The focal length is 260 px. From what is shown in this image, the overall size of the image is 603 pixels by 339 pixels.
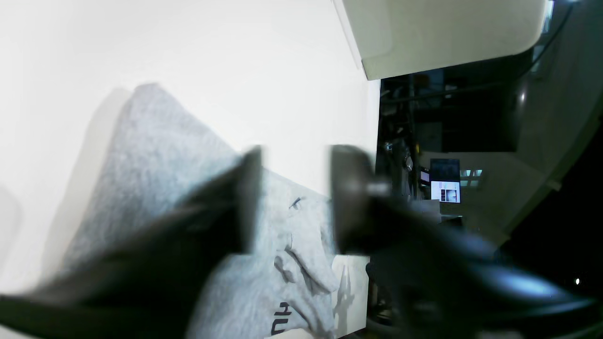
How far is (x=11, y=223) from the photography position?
0.454ft

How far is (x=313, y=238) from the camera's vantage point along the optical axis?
0.386 m

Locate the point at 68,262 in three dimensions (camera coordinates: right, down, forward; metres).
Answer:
(-0.150, 0.057, 0.158)

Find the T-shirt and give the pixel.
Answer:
(156,156)

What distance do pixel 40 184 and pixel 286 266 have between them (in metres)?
0.252

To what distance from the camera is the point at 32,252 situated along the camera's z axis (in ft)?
0.479

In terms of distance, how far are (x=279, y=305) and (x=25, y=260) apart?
251 mm

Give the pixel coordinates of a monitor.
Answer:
[445,191]

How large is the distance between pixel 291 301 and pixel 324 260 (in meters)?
0.084

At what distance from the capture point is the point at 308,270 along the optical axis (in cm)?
37.3

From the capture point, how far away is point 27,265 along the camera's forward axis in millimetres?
144

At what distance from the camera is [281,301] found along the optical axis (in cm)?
33.0

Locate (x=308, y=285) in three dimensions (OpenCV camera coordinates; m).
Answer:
(0.003, 0.171, 0.386)

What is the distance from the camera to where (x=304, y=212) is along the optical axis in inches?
14.98

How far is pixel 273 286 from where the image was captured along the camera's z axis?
315 mm

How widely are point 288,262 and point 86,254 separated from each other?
220 mm
